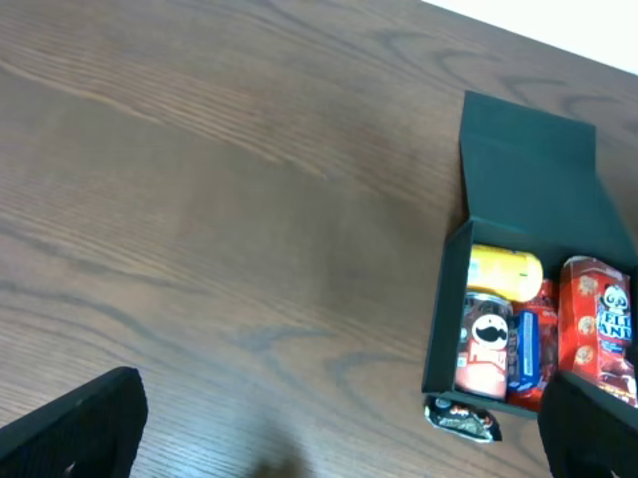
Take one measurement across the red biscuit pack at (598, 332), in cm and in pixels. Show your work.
Physical span ≈ 6.9 cm
Opposite edges: (560, 335), (632, 330)
Apparent span = √((632 − 560)² + (335 − 330)²) = 72 px
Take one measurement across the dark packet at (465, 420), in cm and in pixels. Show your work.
Physical span ≈ 8.1 cm
Opposite edges: (426, 407), (500, 432)
Apparent span = √((500 − 426)² + (432 − 407)²) = 78 px
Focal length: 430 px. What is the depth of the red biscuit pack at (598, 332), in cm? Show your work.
Distance = focal length × physical span ÷ apparent span = 430 × 6.9 ÷ 72 = 41.2 cm
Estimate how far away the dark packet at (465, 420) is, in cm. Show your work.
Distance = focal length × physical span ÷ apparent span = 430 × 8.1 ÷ 78 = 44.7 cm
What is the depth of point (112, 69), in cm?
56.4
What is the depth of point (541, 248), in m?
0.478
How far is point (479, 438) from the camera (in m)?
0.457
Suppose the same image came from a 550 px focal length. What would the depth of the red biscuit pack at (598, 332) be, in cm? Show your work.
Distance = focal length × physical span ÷ apparent span = 550 × 6.9 ÷ 72 = 52.7 cm
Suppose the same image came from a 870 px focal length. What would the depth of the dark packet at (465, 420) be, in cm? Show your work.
Distance = focal length × physical span ÷ apparent span = 870 × 8.1 ÷ 78 = 90.3 cm
